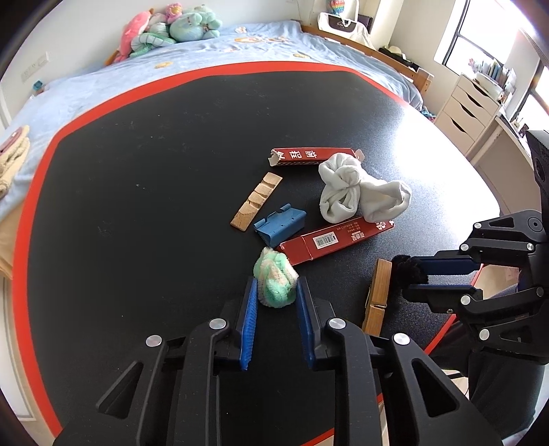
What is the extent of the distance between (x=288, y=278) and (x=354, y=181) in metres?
0.077

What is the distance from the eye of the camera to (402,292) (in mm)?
127

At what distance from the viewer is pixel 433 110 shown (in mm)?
1375

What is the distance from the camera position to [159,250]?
5.15 inches

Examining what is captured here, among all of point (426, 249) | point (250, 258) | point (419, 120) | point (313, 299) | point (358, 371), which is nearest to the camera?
point (358, 371)

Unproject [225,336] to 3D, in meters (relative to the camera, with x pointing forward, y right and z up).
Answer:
(0.073, -0.020, -0.040)

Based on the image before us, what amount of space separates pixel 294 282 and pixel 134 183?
0.161 meters

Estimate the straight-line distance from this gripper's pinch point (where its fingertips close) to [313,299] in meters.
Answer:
0.039

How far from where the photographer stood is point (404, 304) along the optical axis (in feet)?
0.432

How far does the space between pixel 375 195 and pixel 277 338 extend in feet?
0.369

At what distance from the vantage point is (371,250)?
0.495 ft

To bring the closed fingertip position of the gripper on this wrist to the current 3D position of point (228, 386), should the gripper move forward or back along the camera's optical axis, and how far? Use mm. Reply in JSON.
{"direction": "back", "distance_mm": 34}

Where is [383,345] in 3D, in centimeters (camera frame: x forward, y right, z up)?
(6.9, 4.3, -4.6)

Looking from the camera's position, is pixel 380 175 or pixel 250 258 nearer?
pixel 250 258

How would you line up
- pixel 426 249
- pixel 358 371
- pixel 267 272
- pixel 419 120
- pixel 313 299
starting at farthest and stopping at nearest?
pixel 419 120, pixel 426 249, pixel 267 272, pixel 313 299, pixel 358 371

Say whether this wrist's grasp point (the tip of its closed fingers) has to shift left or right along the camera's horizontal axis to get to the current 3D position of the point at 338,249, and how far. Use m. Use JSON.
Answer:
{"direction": "right", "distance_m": 0.041}

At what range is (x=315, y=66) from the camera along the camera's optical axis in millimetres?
364

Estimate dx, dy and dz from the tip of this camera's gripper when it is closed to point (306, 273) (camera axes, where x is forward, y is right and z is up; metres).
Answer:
(0.006, 0.019, 0.008)

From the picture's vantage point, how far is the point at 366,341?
65 mm

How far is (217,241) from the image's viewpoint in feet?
0.459

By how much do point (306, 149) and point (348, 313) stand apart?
137mm

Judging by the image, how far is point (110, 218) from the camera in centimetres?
13.6

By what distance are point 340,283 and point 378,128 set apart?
0.780ft

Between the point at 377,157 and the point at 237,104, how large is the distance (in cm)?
18.2

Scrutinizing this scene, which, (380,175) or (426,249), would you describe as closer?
(426,249)

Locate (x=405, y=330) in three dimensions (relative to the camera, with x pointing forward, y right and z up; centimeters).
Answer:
(12.2, 9.3, -7.1)
